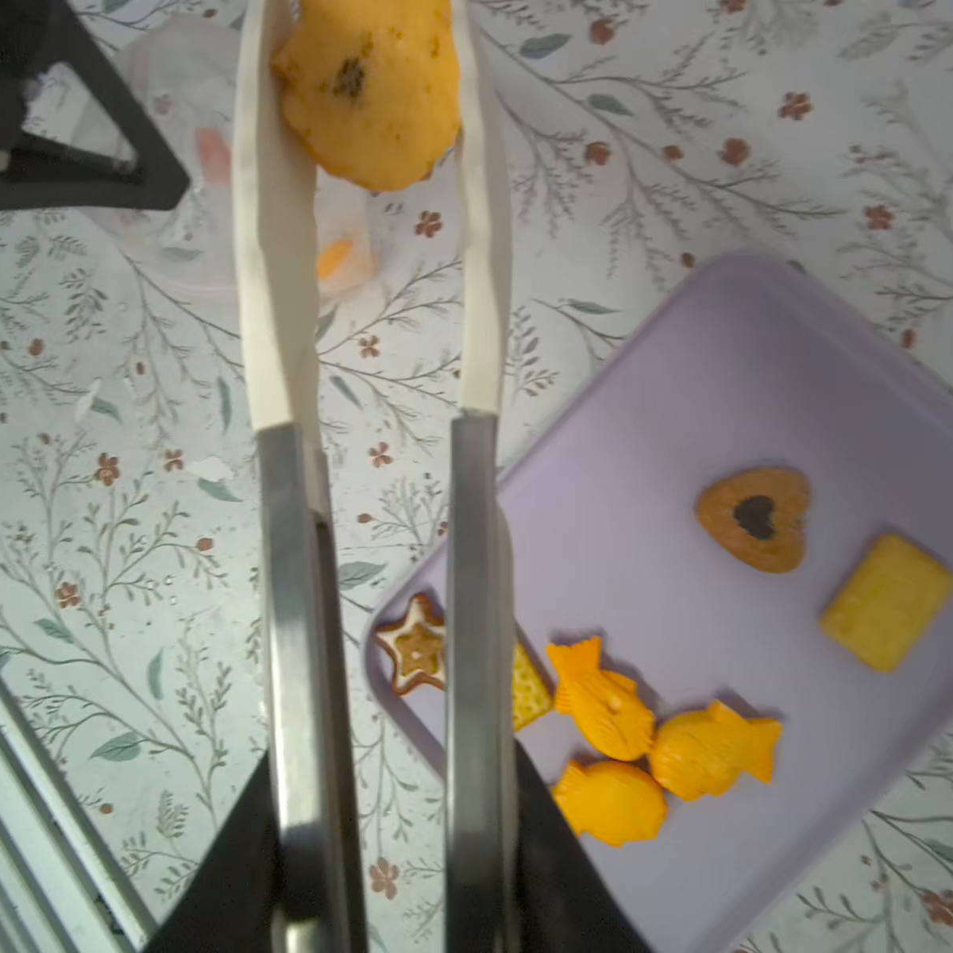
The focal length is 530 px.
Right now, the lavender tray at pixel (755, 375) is 29.1 cm from the gripper tips.
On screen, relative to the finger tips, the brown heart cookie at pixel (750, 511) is higher.
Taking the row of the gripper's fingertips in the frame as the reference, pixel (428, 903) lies below it.
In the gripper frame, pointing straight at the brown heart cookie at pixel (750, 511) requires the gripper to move down.
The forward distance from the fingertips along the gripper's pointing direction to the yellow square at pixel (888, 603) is 14.3 cm.
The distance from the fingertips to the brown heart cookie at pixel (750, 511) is 25.4 cm.
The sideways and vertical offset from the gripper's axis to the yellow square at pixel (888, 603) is 23.7 cm to the right and 8.3 cm down.
